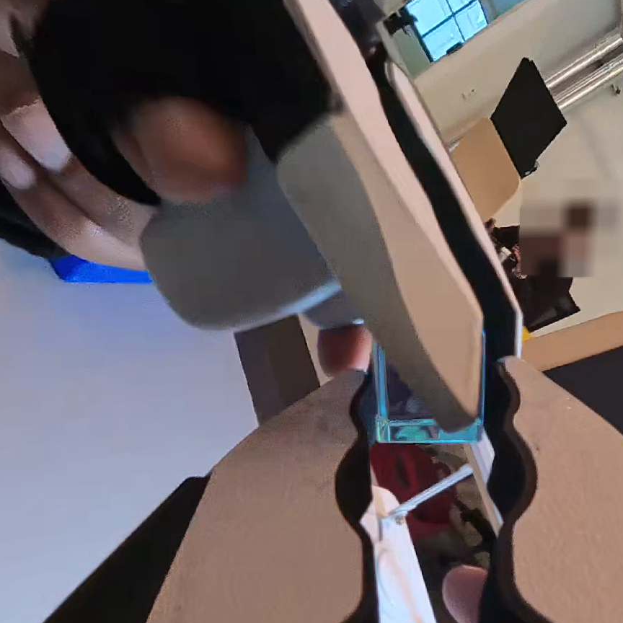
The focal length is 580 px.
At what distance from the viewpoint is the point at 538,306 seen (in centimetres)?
284.7

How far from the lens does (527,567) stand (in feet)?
0.23

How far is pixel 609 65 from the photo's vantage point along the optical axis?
490.5 centimetres

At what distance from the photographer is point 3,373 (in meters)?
0.36

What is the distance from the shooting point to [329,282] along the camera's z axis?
11.2 cm

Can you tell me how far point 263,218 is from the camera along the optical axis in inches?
4.55

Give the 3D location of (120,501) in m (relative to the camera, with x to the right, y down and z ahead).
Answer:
(-0.110, 0.116, 0.366)

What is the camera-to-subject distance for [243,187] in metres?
0.12

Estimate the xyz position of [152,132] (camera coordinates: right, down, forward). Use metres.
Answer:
(-0.024, -0.028, 0.110)

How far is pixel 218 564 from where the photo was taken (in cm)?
7.8

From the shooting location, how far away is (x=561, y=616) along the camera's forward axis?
0.06 metres

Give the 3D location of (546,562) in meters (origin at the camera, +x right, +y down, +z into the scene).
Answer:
(0.031, 0.033, 0.069)
